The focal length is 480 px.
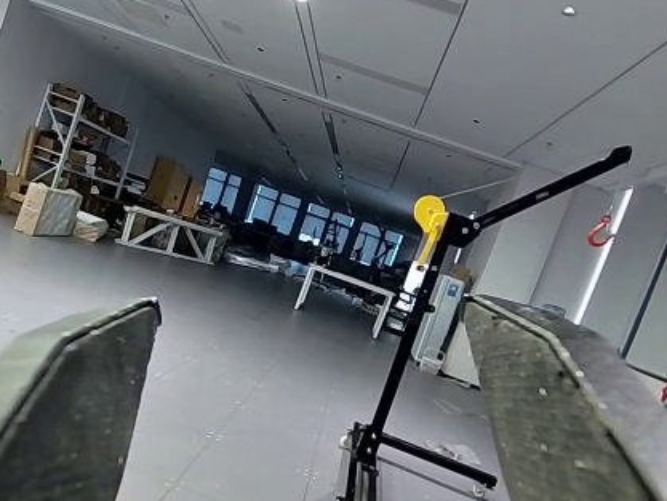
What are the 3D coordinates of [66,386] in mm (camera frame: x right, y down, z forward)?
(-37, 19, 64)

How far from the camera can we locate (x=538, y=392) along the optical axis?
0.073 meters

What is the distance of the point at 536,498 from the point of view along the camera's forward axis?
2.86 inches

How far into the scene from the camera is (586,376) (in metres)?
0.065

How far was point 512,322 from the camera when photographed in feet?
0.271

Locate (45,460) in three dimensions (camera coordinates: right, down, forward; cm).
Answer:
(-3.8, 2.7, 5.9)

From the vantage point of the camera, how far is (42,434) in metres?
0.059

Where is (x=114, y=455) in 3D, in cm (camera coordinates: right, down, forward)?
(-3.8, 3.5, 7.9)

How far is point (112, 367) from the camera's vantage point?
0.257ft

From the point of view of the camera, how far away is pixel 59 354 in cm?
6.5

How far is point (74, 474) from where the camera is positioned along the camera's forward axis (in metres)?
0.066

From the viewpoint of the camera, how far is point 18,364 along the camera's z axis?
0.062m
